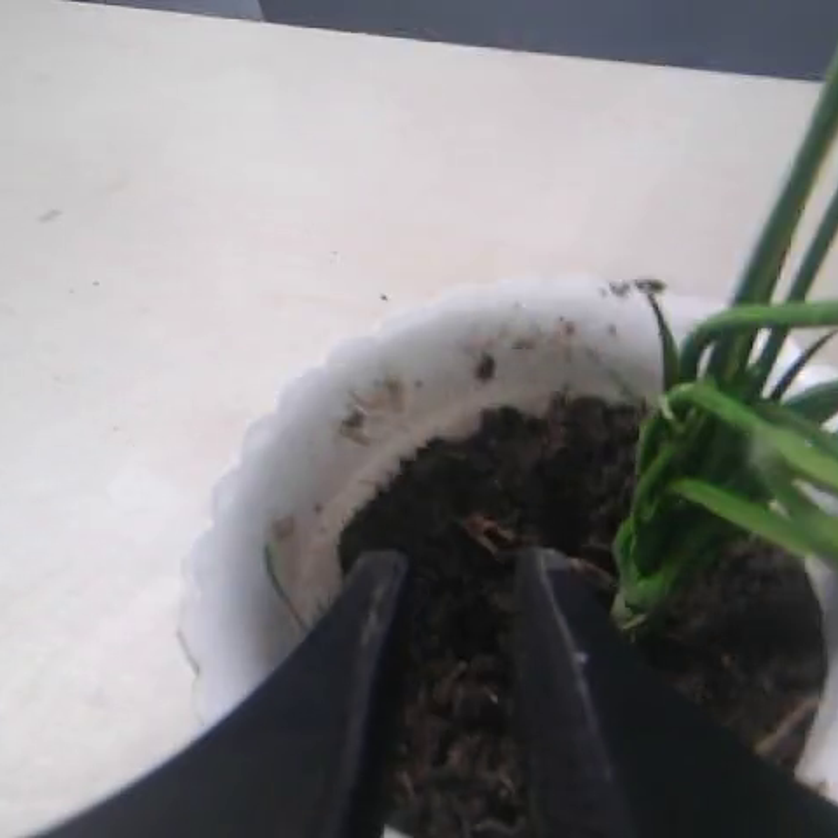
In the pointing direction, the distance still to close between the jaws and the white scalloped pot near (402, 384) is 70 mm.
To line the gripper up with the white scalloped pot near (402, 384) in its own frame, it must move 8 mm up.
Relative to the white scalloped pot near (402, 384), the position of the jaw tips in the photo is lower.
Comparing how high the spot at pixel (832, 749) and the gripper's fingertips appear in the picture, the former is lower.
